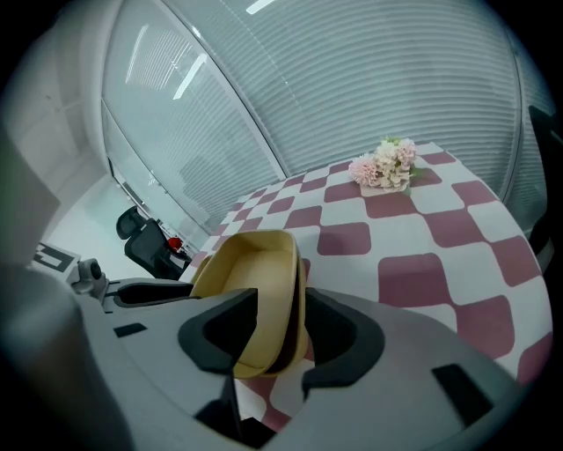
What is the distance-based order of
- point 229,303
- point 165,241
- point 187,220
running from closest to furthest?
point 229,303, point 165,241, point 187,220

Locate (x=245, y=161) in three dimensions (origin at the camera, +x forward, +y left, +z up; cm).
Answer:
(55.6, 15.9, 27.4)

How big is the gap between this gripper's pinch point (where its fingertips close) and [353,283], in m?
0.11

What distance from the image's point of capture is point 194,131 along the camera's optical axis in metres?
0.50

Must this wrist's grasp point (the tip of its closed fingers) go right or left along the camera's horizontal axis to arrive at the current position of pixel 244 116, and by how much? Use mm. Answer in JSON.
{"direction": "left", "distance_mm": 123}

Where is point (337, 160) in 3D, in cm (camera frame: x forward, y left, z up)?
(42.9, -20.0, 22.1)

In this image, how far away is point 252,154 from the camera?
52.2 centimetres

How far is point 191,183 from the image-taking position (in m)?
0.79

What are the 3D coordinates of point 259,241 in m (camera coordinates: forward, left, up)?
(0.188, 0.031, -0.027)

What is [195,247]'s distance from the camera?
1.86 m

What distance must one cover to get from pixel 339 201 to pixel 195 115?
69.3 centimetres

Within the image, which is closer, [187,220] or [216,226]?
[216,226]

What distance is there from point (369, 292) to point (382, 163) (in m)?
0.21

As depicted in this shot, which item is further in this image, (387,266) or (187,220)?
(187,220)

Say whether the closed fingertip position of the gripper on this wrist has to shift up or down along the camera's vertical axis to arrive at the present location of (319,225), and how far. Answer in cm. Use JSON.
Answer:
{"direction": "up", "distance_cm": 4.7}

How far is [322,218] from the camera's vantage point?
0.26m

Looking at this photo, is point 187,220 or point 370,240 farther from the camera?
point 187,220

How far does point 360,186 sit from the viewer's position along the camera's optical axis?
26.7 centimetres

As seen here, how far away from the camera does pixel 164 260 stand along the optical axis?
907 mm

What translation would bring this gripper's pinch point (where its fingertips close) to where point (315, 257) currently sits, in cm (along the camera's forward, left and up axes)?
(9.6, -6.1, -0.2)

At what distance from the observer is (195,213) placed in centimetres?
106.0

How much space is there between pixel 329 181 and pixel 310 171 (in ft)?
0.46

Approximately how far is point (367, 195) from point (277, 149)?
38.8 cm

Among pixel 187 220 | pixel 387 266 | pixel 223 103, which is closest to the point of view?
pixel 387 266

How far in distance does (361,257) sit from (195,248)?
231.2cm

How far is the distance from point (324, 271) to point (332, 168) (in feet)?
1.14

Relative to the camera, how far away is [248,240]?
0.623ft
